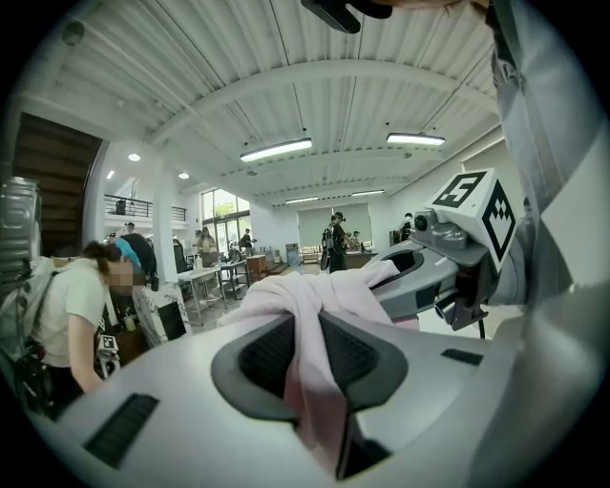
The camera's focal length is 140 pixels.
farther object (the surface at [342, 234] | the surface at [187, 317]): The surface at [342, 234].
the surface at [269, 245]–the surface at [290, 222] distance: 111 centimeters.
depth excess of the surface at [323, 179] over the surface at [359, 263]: 169 centimeters.
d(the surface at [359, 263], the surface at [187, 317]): 269 centimeters.
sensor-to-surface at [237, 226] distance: 471 centimeters.
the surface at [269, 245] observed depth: 507 centimeters.
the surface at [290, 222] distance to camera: 496 centimeters.
